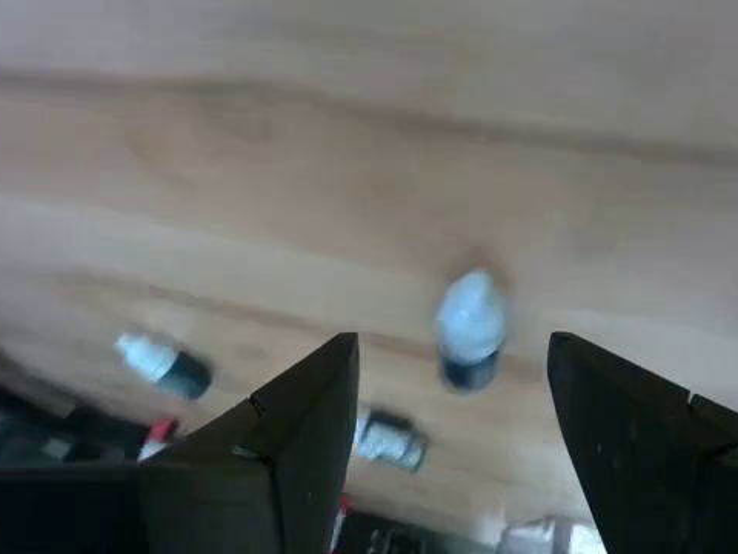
Width of the small bottle @ (165, 363) please. (in cm)
=> Roughly 1.9 centimeters
